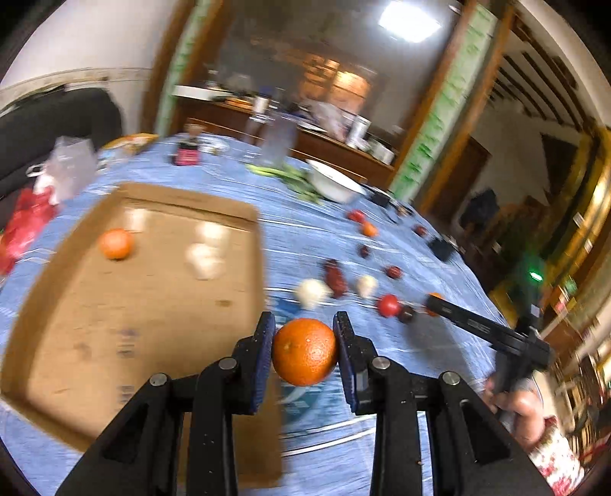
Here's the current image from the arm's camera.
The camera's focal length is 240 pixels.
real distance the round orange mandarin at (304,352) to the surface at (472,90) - 153.8 centimetres
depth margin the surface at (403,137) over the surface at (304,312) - 76.9 centimetres
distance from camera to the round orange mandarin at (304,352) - 9.4 centimetres
